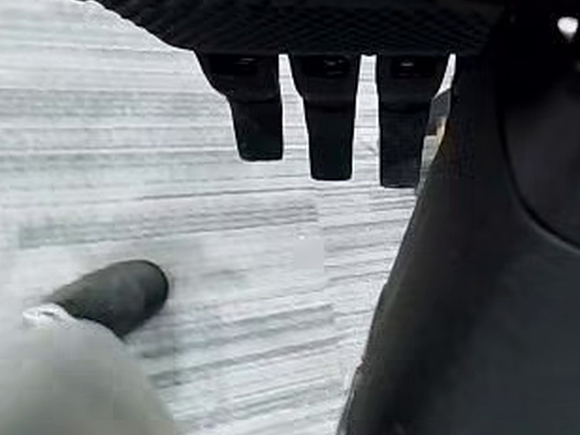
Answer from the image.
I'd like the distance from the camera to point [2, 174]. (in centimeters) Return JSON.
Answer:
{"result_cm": 56.7}
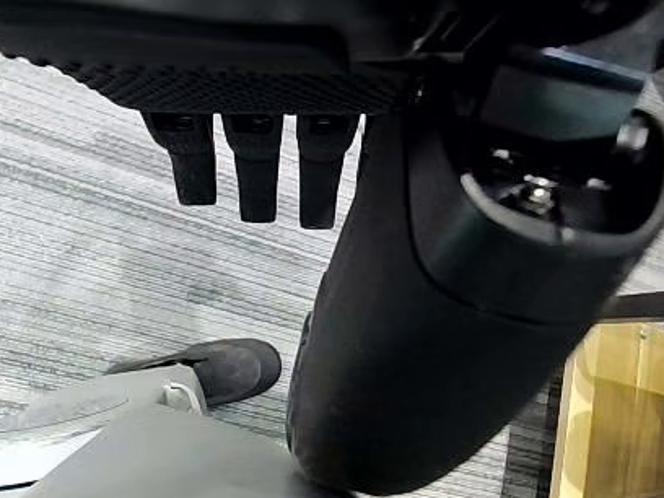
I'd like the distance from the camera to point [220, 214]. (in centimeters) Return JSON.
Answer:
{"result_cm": 55.7}
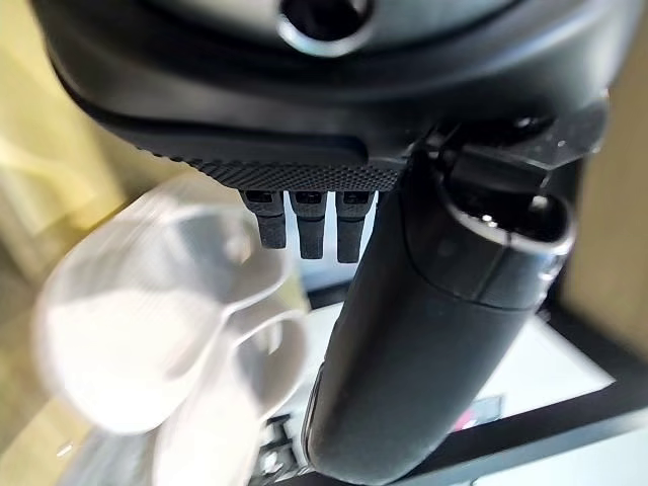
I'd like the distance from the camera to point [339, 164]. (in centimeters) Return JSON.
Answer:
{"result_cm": 6.3}
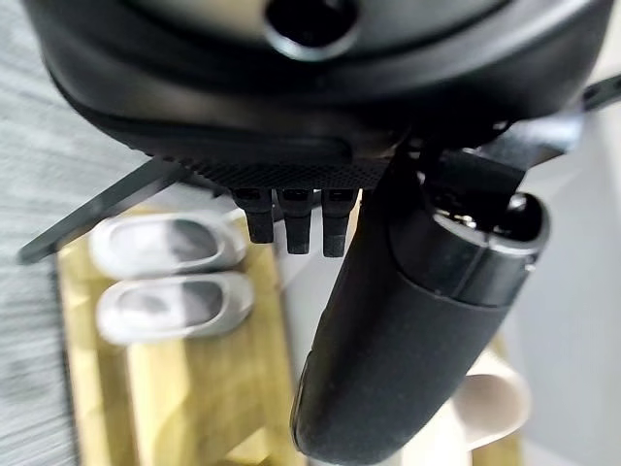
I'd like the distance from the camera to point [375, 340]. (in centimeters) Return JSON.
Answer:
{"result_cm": 7.2}
